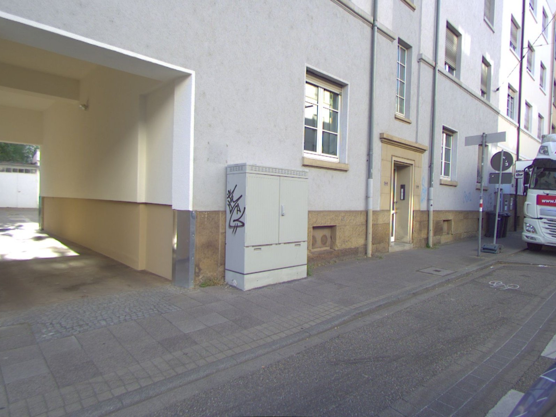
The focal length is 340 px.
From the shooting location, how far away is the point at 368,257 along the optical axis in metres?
8.06

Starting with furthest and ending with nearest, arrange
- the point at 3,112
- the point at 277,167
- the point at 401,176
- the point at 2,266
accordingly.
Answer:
the point at 3,112 > the point at 401,176 > the point at 2,266 > the point at 277,167

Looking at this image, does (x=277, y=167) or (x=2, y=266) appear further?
(x=2, y=266)

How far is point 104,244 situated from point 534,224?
12.5 meters

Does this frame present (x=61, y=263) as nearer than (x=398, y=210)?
Yes

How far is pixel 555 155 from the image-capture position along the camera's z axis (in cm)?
1057

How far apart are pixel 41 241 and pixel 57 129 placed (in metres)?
3.55

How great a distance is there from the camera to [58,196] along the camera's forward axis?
35.7ft

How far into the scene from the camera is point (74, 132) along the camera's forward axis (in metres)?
9.24

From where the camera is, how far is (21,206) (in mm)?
24171

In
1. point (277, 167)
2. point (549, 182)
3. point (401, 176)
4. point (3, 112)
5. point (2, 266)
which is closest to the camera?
point (277, 167)

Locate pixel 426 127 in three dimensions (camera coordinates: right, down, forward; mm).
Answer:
(4506, -2361, 10481)

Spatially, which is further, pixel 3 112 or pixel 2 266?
pixel 3 112

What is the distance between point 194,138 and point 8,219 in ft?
50.2

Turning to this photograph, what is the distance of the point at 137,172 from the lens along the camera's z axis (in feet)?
20.2

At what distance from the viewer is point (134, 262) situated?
6440mm

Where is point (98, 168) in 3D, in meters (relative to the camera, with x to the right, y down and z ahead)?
(-4.09, -0.88, 7.81)

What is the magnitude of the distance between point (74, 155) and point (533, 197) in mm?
13624

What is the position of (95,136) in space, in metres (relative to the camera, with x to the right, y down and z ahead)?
(-4.23, -1.60, 7.94)

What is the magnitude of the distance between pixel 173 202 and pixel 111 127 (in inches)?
119

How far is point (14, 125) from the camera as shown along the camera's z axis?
11.7 meters

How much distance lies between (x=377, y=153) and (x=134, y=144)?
565 centimetres

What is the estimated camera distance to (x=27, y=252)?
7.53 metres
